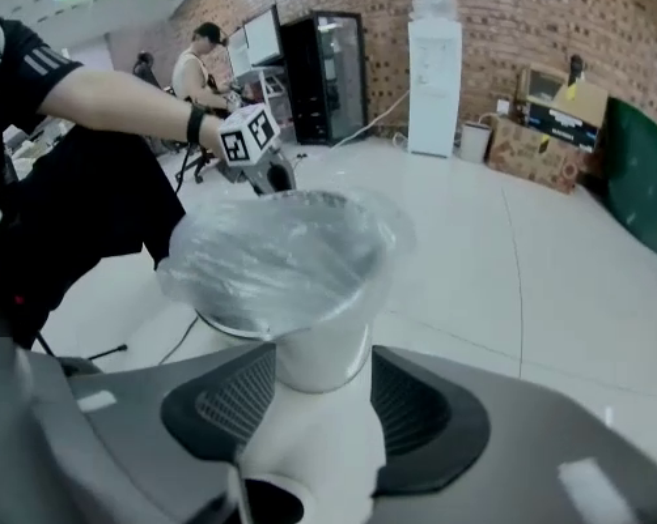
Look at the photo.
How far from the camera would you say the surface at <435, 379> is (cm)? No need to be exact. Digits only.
7
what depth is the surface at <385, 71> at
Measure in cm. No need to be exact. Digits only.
116
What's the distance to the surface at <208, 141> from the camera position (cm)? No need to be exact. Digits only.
28
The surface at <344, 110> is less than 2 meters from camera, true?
Yep.
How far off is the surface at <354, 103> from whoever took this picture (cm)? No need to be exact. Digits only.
136
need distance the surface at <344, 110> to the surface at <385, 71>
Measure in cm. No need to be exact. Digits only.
48
